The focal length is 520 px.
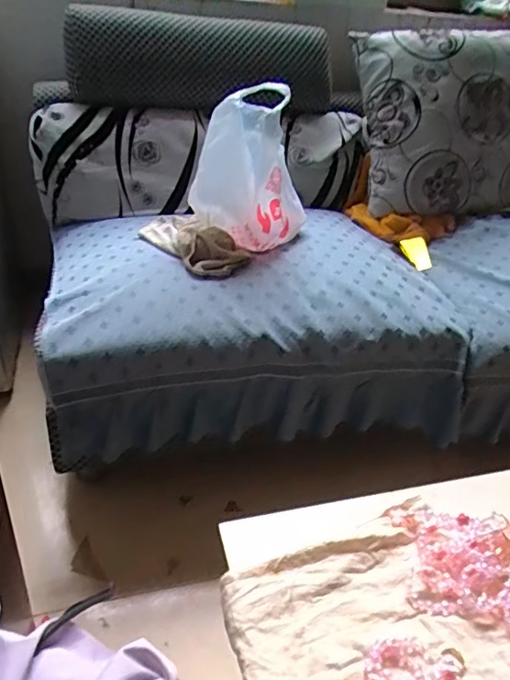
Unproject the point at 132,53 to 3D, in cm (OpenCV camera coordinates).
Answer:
(-31.3, -73.2, 133.8)

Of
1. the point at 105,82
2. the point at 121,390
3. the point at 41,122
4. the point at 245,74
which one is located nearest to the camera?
the point at 121,390

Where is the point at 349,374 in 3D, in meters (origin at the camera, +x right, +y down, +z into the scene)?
(0.203, 0.074, 1.129)

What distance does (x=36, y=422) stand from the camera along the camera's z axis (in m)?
1.463

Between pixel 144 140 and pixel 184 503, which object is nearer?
pixel 184 503

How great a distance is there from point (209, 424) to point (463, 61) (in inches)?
46.26

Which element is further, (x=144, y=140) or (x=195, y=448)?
(x=144, y=140)

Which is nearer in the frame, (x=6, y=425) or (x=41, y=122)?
(x=41, y=122)

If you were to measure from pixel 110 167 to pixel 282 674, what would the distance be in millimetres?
1212

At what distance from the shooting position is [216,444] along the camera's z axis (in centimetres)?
120.2

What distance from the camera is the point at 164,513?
1.187 metres

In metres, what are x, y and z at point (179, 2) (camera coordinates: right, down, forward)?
(-0.182, -0.814, 1.262)

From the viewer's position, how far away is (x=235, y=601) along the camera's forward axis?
499 mm

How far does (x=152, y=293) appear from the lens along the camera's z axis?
1.065 metres

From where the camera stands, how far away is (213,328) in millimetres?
1037

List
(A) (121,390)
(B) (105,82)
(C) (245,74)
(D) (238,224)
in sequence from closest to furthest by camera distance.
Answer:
(A) (121,390)
(D) (238,224)
(B) (105,82)
(C) (245,74)

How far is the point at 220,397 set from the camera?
1.069 metres

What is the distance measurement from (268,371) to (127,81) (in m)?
0.938

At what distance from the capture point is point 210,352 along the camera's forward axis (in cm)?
102.8

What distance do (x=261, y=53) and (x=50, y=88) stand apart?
2.038 ft

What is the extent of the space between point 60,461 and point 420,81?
131.2 cm

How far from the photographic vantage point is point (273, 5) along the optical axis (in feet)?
4.785

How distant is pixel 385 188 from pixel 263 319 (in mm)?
645
